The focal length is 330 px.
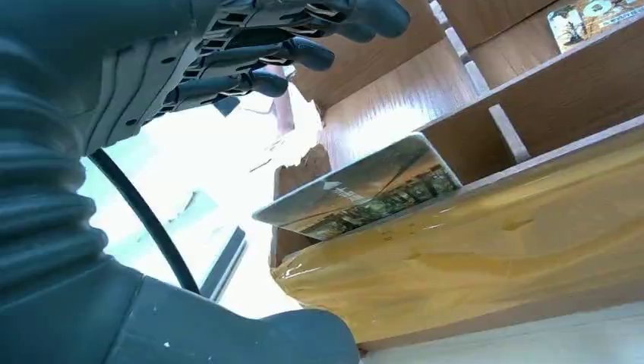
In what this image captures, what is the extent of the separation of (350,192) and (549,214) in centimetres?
6.0

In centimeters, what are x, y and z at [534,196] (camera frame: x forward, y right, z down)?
(9.3, 5.9, 0.2)

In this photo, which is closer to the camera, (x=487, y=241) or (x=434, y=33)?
(x=487, y=241)

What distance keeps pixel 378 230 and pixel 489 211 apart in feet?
0.115

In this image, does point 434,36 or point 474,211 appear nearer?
point 474,211

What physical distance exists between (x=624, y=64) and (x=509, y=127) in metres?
0.037

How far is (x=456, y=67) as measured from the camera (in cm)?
18.5

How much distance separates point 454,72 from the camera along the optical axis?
18.4cm

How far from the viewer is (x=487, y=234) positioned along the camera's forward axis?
0.105 m

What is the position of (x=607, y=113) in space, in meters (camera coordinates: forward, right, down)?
(0.108, 0.093, -0.025)

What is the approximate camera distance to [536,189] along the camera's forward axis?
92 mm

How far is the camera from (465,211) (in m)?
0.100

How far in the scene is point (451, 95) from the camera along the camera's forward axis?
176mm

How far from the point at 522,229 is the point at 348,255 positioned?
0.057 metres

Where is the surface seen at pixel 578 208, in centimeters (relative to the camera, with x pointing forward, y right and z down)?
(9.4, 7.2, 0.6)

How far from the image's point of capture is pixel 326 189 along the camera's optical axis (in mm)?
93

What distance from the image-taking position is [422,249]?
112mm

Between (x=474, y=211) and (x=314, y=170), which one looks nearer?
(x=474, y=211)

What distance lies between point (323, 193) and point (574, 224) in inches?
3.03

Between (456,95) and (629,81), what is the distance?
0.256ft

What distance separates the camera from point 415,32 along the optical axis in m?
0.206
